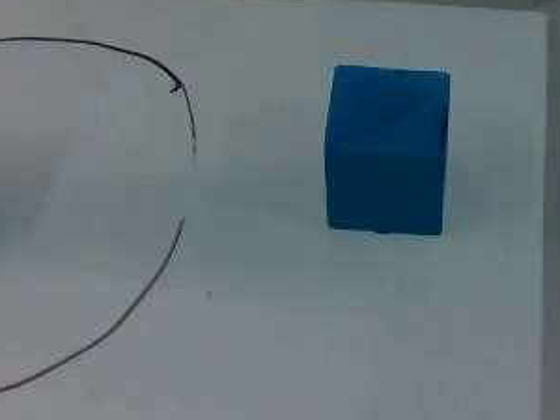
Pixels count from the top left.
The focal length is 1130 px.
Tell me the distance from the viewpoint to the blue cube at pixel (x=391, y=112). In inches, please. 17.9 in
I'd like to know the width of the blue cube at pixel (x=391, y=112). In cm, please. 4.7 cm
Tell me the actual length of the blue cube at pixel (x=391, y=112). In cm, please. 6.8 cm
